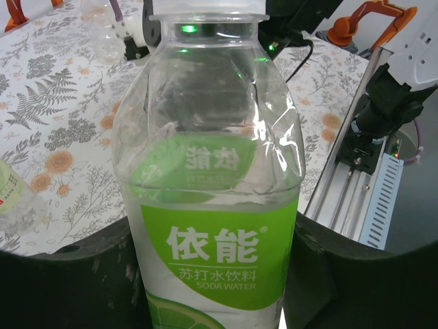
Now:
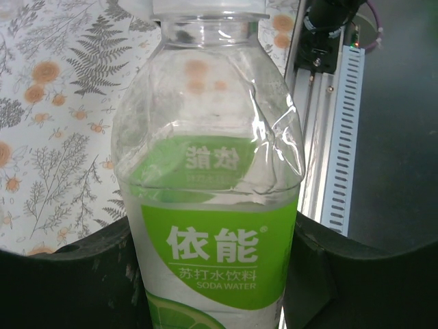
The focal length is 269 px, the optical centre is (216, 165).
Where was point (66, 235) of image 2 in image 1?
hidden
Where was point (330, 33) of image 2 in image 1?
[373, 140]
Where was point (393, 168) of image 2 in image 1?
hidden
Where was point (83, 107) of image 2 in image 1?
hidden
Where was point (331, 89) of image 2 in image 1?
[367, 188]
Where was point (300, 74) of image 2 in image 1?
[339, 167]
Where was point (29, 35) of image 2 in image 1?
[121, 79]
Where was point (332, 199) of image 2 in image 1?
hidden
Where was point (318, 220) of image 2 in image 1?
hidden
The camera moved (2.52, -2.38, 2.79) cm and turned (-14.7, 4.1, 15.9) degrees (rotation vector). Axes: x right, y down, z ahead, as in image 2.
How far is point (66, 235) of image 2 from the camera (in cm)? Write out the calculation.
Match in image 1: hidden, so can't triangulate
Depth by eye ≈ 35.3 cm
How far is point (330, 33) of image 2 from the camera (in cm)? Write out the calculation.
Match in image 1: (373, 140)
Lens distortion: small
Corrected for the turn = (373, 140) rotated by (14.7, -4.1, -15.9) degrees = (337, 28)
Disparity in x = 337 - 330 = 7 px, too small to triangulate
Depth by eye ≈ 45.9 cm
